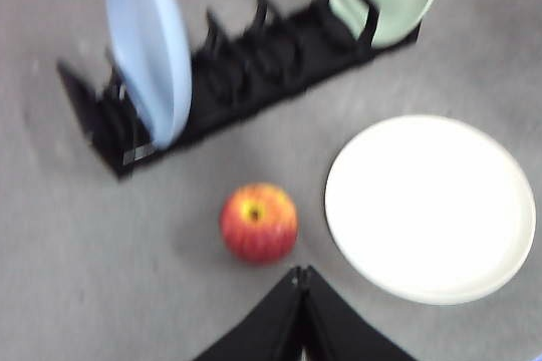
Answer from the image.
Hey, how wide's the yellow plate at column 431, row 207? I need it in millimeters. 203 millimeters
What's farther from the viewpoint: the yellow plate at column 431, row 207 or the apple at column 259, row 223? the yellow plate
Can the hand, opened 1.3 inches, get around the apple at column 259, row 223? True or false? False
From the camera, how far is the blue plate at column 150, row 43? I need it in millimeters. It's roughly 500 millimeters from the lens.
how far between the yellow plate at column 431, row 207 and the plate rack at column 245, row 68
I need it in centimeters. roughly 24.5 centimeters
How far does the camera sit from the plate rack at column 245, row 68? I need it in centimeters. Its depth is about 49.2 centimeters.
